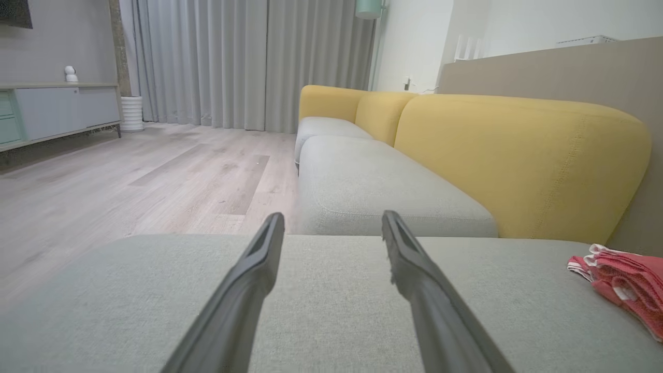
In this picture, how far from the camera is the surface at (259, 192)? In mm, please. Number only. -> 1575
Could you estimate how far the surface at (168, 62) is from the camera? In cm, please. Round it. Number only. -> 326
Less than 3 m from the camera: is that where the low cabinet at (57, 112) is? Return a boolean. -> true
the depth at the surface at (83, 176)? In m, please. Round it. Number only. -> 1.51
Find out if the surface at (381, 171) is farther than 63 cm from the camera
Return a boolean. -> true
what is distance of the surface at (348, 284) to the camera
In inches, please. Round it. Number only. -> 13
